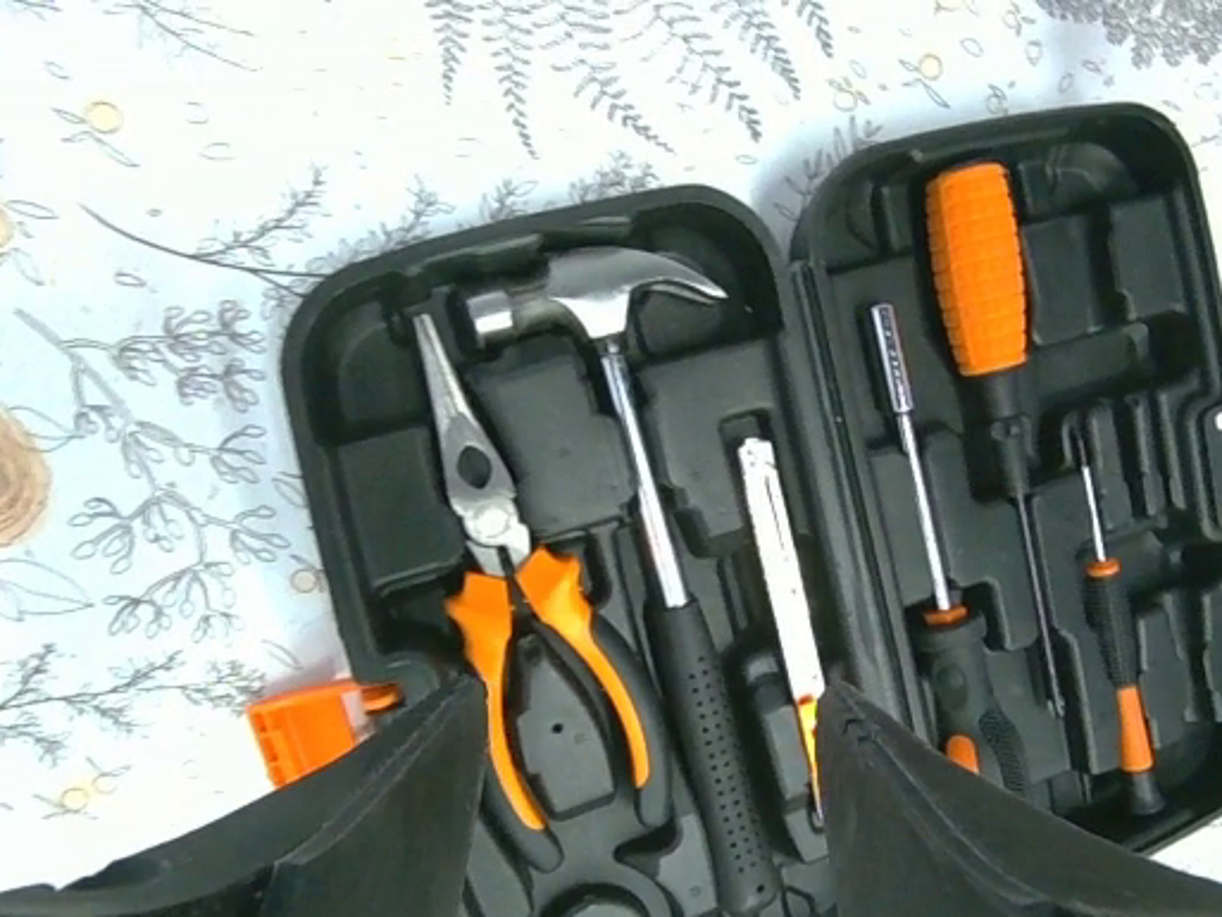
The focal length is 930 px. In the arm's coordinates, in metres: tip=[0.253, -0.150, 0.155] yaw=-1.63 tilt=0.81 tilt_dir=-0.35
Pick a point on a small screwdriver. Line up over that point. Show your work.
Small screwdriver: pixel (984, 744)
Spot straight below the gripper: (533, 604)
Gap right in the image: about 0.146 m
Gap up in the image: about -0.050 m
Image right, in the arm's axes = (cos(yaw), sin(yaw)) = (cos(-1.63), sin(-1.63)) = (-0.059, -0.998)
Image up, in the arm's axes = (-sin(yaw), cos(yaw)) = (0.998, -0.059)
Move = gap right * image right + gap up * image up = 0.146 * (-0.059, -0.998) + (-0.050) * (0.998, -0.059) = (-0.059, -0.143) m
Target = tip + move = (0.253, -0.150) + (-0.059, -0.143) = (0.194, -0.293) m
Length of the move = sqrt((-0.059)^2 + (-0.143)^2) = 0.155 m
Already lined up (within 0.02 m)? 0.155 >= 0.02, so no
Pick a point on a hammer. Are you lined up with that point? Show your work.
Hammer: pixel (587, 287)
Spot straight below the gripper: (533, 604)
Gap right in the image: about 0.016 m
Gap up in the image: about 0.088 m
Image right, in the arm's axes = (cos(yaw), sin(yaw)) = (cos(-1.63), sin(-1.63)) = (-0.059, -0.998)
Image up, in the arm's axes = (-sin(yaw), cos(yaw)) = (0.998, -0.059)
Move = gap right * image right + gap up * image up = 0.016 * (-0.059, -0.998) + 0.088 * (0.998, -0.059) = (0.087, -0.021) m
Target = tip + move = (0.253, -0.150) + (0.087, -0.021) = (0.340, -0.171) m
Length of the move = sqrt(0.087^2 + (-0.021)^2) = 0.089 m
Lined up (within 0.02 m)? 0.089 >= 0.02, so no
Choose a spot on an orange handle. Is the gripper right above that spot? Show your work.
Orange handle: pixel (975, 227)
Spot straight below the gripper: (533, 604)
Gap right in the image: about 0.135 m
Gap up in the image: about 0.112 m
Image right, in the arm's axes = (cos(yaw), sin(yaw)) = (cos(-1.63), sin(-1.63)) = (-0.059, -0.998)
Image up, in the arm's axes = (-sin(yaw), cos(yaw)) = (0.998, -0.059)
Move = gap right * image right + gap up * image up = 0.135 * (-0.059, -0.998) + 0.112 * (0.998, -0.059) = (0.104, -0.141) m
Target = tip + move = (0.253, -0.150) + (0.104, -0.141) = (0.357, -0.291) m
Length of the move = sqrt(0.104^2 + (-0.141)^2) = 0.175 m
Lined up (within 0.02 m)? 0.175 >= 0.02, so no
